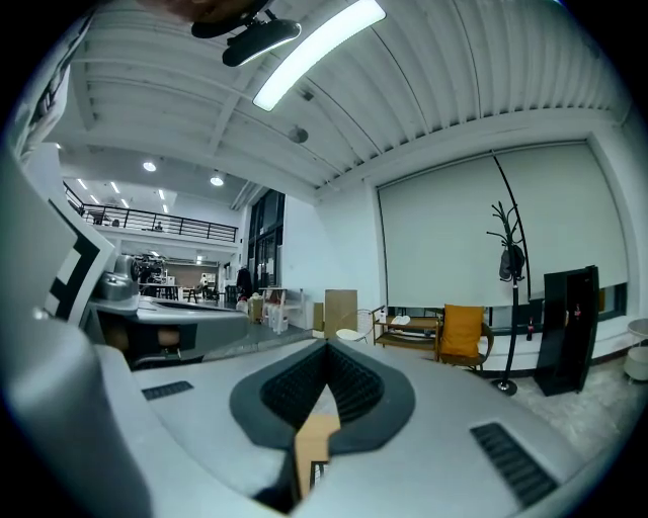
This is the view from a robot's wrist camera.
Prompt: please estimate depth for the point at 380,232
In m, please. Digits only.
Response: 2.11

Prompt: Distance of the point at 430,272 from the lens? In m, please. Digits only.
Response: 1.65

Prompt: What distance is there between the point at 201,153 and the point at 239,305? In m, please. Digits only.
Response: 2.87

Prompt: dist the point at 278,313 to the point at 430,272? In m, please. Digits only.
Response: 2.28

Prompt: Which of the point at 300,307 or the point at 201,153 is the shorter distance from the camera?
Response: point at 201,153

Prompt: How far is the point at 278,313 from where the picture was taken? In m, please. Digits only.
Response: 2.37

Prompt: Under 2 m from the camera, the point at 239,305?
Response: Nope

